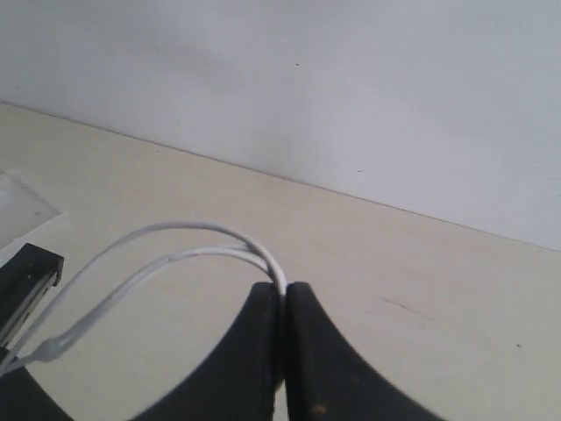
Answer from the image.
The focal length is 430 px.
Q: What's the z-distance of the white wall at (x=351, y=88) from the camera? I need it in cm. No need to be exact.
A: 47cm
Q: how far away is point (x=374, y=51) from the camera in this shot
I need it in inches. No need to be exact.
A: 17in
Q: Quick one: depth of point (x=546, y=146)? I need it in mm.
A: 447mm
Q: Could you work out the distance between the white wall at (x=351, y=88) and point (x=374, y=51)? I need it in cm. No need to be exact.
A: 5cm
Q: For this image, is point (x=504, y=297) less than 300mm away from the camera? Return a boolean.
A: false
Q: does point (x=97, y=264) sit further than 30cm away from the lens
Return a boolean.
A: true
